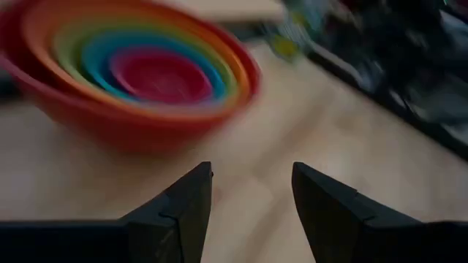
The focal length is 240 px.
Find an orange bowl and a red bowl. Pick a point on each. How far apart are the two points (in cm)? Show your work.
Orange bowl: at (51, 14), depth ≈ 23.8 cm
Red bowl: at (127, 131), depth ≈ 18.1 cm
Gap in the image plane ≈ 15.9 cm
Depth gap = 23.8 - 18.1 = 5.7 cm
Total distance = √(gap in the image plane² + depth gap²) = √(15.9² + 5.7²) = 16.9 cm
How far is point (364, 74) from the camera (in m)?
0.752
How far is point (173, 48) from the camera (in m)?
0.338
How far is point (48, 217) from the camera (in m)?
0.203
